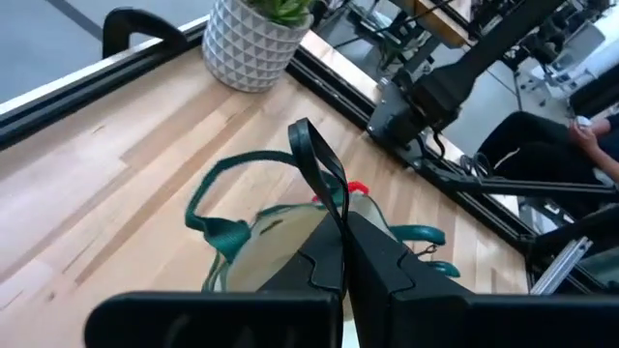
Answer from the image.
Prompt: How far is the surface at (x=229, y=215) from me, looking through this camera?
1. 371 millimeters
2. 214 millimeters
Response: 1

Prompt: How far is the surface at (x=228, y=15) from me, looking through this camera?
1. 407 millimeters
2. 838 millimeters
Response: 1

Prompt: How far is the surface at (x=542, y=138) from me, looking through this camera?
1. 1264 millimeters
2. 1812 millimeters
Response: 2

